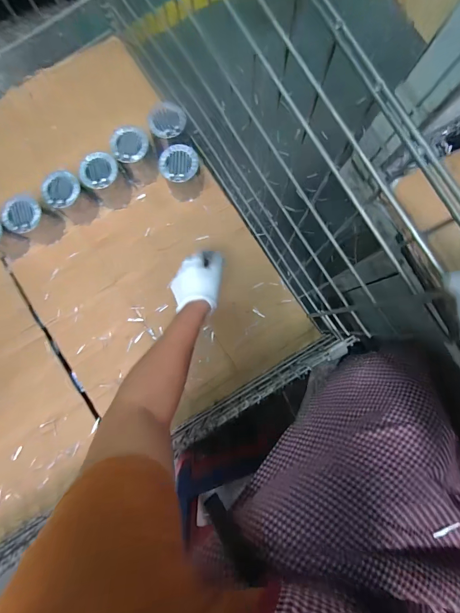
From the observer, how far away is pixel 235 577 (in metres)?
0.365

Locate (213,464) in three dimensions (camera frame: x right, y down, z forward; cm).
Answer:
(-5.4, 51.6, 107.3)

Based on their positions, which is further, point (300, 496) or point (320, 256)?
point (320, 256)

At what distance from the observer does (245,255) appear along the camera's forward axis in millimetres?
817

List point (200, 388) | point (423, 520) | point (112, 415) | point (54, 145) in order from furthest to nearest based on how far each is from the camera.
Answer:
point (54, 145) > point (200, 388) > point (423, 520) > point (112, 415)

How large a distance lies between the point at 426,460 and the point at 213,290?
38.7cm

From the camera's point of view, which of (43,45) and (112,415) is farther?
(43,45)

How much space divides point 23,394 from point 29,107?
0.741m

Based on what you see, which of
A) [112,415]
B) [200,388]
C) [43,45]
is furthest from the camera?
[43,45]

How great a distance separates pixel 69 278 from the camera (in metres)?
0.833

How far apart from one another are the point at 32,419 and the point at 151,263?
49.0cm

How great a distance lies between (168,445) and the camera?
36.5 cm

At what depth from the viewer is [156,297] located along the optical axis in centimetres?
84.6

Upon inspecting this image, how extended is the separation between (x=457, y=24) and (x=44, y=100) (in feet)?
3.284

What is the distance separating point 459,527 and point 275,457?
25.8 centimetres

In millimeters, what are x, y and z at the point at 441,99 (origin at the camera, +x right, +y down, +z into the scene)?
(134, -131, 208)

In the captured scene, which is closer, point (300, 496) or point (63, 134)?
point (300, 496)

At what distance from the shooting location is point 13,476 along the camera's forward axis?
81.2cm

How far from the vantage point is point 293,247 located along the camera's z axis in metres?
1.019

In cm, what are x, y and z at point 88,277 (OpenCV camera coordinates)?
(-36.0, -7.3, 83.8)

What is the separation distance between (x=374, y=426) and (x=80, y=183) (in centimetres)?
75.9

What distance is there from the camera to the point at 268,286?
819 mm

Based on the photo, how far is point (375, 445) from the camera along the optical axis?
17.77 inches
